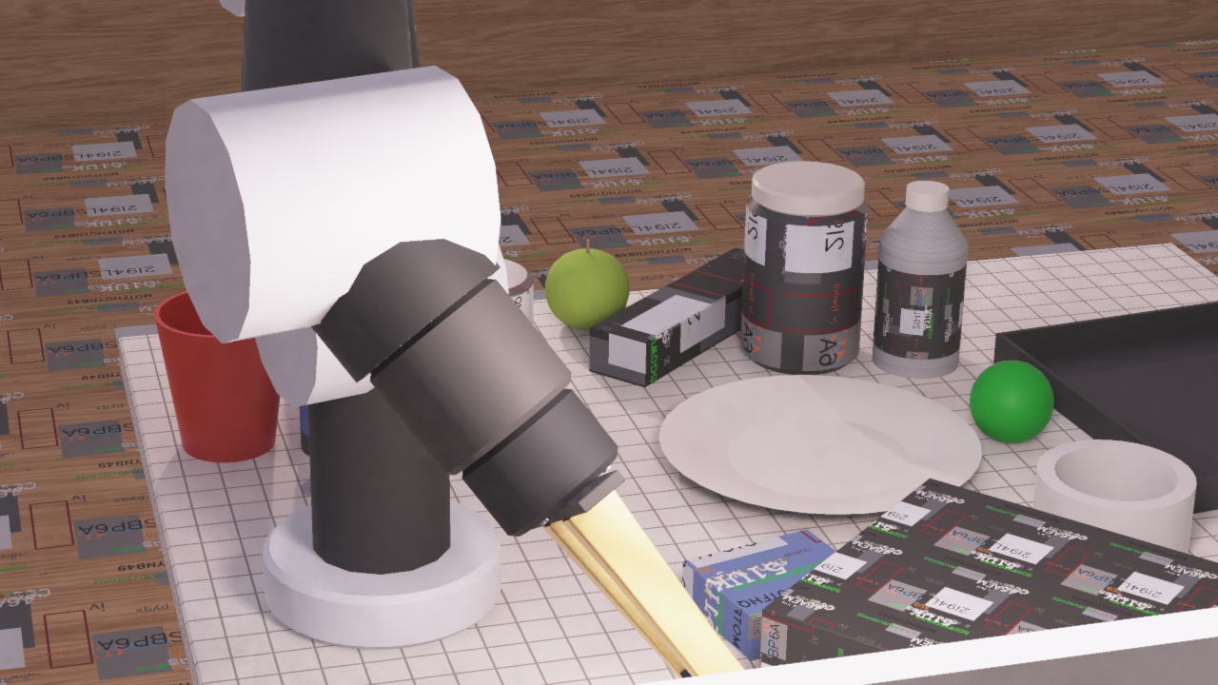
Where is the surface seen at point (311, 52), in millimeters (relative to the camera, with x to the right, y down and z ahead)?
(-136, -133, 1109)

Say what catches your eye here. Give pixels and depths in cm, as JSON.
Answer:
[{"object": "cup", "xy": [215, 387], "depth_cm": 157.6}, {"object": "ball", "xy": [1011, 401], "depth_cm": 162.0}]

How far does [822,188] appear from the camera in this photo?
1714 mm

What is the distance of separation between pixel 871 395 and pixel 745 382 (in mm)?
88

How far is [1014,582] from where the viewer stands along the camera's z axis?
4.266ft

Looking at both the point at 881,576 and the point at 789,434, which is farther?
the point at 789,434

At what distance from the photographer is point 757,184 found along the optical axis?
1723mm

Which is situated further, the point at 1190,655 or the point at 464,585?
the point at 464,585

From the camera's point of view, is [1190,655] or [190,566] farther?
[190,566]

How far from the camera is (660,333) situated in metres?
1.729

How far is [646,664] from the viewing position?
4.520 ft

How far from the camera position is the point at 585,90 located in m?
5.181

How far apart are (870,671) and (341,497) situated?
1.816 ft

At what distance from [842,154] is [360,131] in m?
3.838

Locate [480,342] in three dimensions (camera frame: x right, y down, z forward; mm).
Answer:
(-56, 0, 1048)

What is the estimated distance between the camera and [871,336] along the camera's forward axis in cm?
182.2

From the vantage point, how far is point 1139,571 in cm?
131.4

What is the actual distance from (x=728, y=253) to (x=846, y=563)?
0.592 metres
